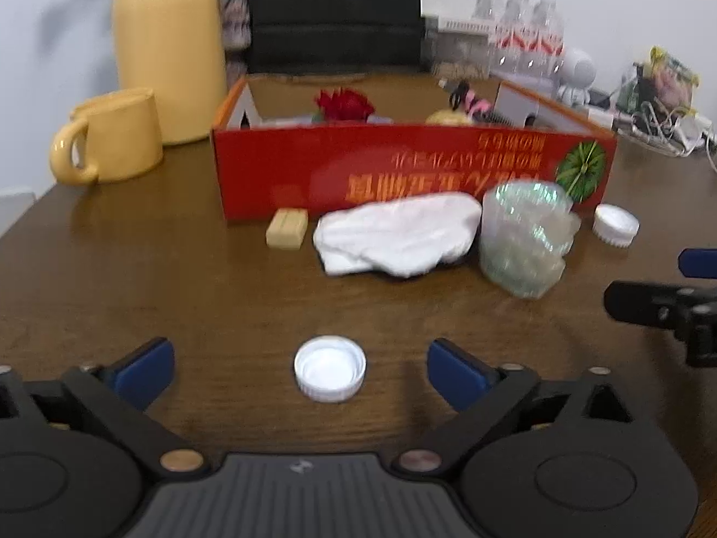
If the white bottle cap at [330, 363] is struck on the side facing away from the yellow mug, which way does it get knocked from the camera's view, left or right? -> Left.
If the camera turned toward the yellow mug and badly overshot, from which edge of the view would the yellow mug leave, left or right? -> Right.
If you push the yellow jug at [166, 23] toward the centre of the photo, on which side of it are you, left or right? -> Left.
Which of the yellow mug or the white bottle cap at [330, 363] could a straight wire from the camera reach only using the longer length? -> The yellow mug.
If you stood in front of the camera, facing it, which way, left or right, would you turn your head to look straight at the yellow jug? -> Right.
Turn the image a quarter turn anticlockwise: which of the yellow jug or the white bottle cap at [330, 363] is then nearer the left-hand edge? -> The yellow jug.
